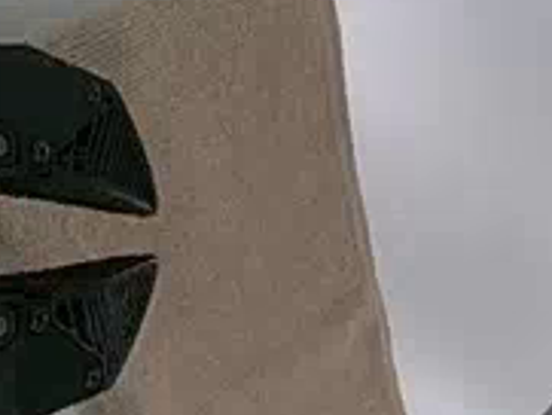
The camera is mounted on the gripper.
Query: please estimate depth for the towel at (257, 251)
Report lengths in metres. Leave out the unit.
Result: 0.314
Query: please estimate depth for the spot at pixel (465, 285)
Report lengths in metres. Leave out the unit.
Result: 0.487
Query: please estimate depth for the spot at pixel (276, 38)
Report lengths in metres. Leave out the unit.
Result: 0.276
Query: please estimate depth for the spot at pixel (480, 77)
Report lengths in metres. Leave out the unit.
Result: 0.403
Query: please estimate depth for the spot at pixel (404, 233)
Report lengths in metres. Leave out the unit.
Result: 0.415
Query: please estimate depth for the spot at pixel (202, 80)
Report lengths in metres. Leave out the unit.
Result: 0.265
